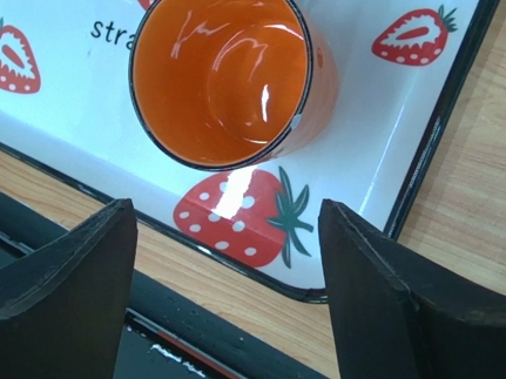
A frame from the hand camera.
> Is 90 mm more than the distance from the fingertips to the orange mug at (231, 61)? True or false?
false
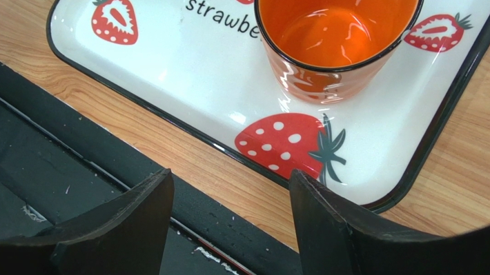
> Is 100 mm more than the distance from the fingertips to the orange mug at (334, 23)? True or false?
false
